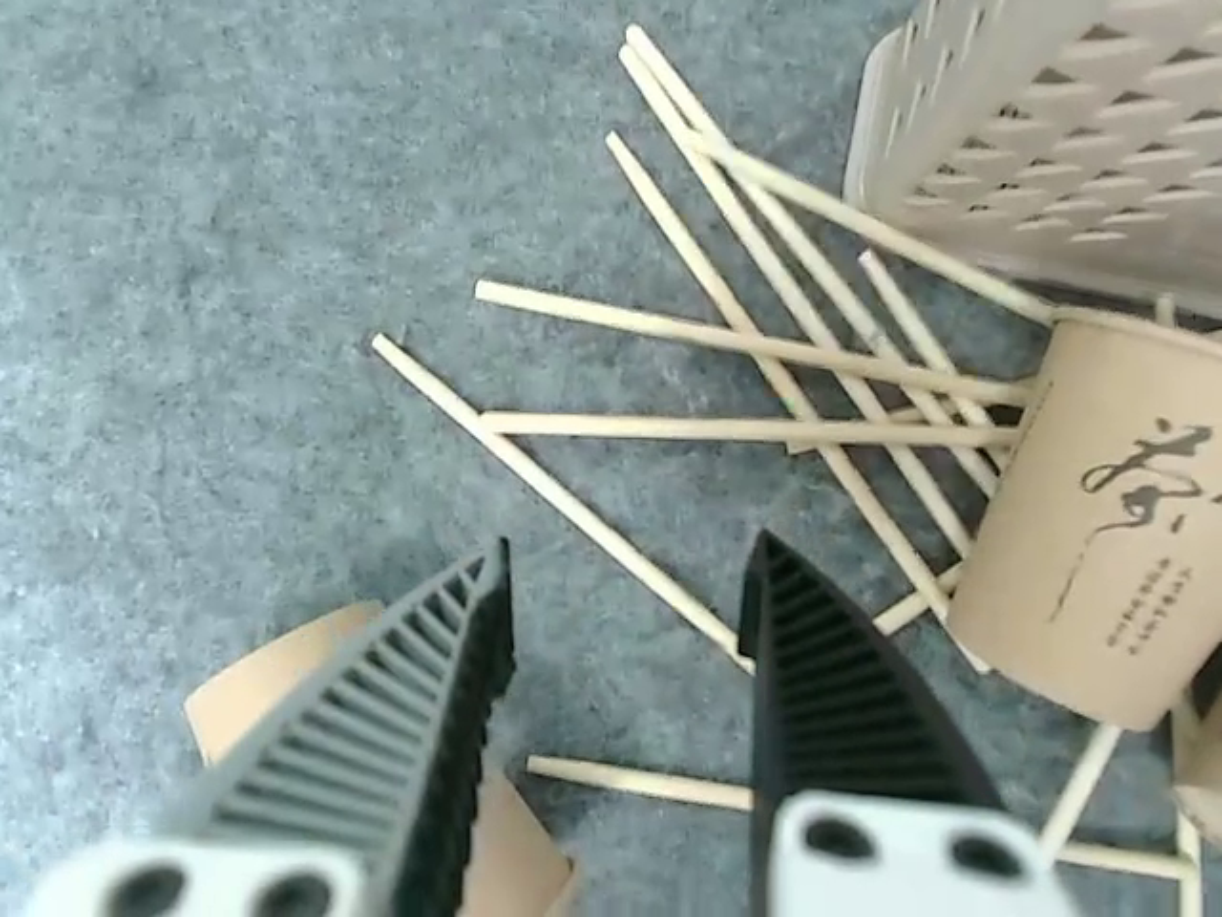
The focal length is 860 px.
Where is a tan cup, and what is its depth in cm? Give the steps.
Location: (1089, 593)
Opposite edges: (1056, 703), (1190, 335)
Apparent size = sqrt((1190 - 1056)^2 + (703 - 335)^2) = 392 px
Real size: about 8.1 cm
Distance = focal length * real size / apparent size = 860 * 8.1 / 392 = 17.8 cm
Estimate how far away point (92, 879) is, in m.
0.070
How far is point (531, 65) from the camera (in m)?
0.250
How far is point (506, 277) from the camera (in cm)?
24.7
